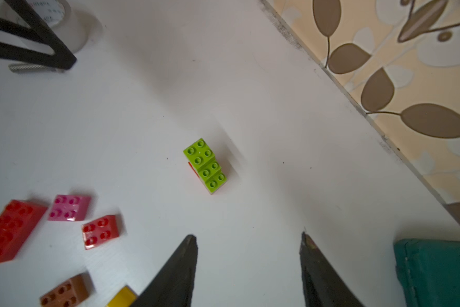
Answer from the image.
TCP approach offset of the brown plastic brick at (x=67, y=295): 6 cm
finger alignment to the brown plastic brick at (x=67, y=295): left: 23 cm and down: 16 cm
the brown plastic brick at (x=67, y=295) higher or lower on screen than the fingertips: lower
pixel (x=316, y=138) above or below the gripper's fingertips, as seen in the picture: above
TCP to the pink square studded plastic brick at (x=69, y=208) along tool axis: 12 cm
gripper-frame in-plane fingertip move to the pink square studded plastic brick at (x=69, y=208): left: 25 cm and down: 9 cm
